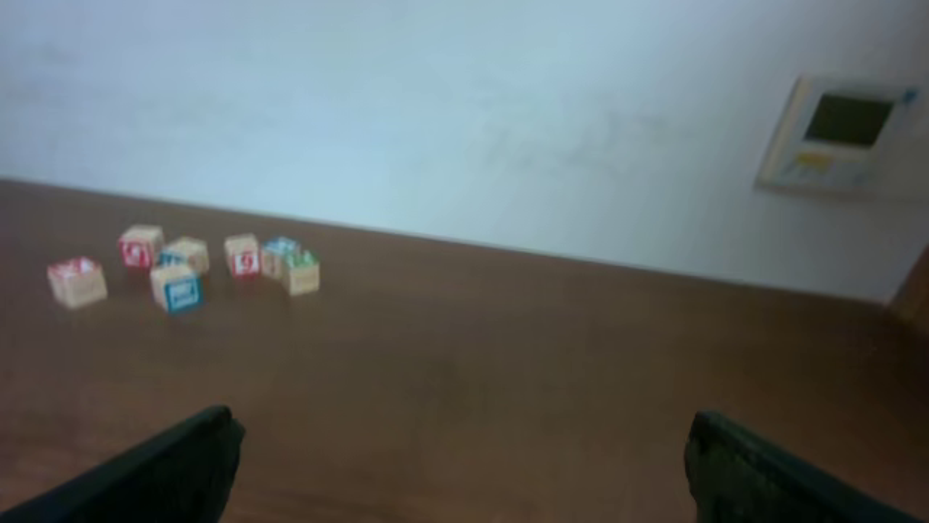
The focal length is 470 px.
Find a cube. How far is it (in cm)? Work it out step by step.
Position in the image: (76, 275)
Edge pixels: (70, 260), (85, 304)
Size in pixels = sqrt((85 - 70)**2 + (304 - 260)**2) = 46 px
Actual size ~ 4.2 cm
Distance = focal length * actual size / size in pixels = 470 * 4.2 / 46 = 42.9 cm
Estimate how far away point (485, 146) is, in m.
0.588
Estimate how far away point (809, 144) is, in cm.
54.6
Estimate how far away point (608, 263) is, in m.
0.647
